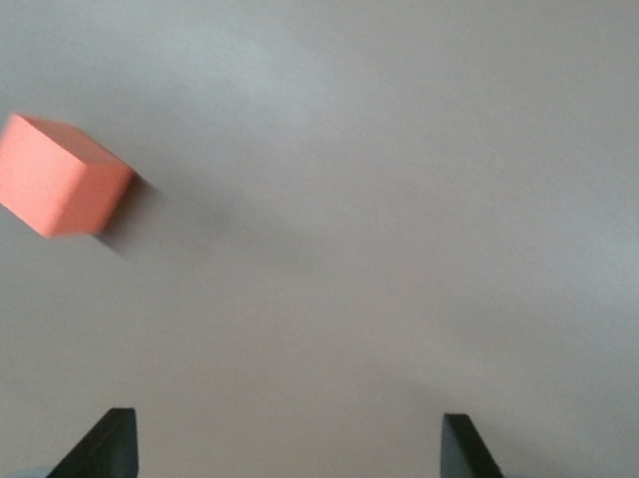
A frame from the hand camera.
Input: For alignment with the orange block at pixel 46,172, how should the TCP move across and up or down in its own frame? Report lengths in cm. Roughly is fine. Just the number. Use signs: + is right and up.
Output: -17, 9
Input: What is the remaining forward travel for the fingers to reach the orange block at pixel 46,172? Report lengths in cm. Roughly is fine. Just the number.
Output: 19
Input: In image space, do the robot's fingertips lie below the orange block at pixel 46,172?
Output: yes
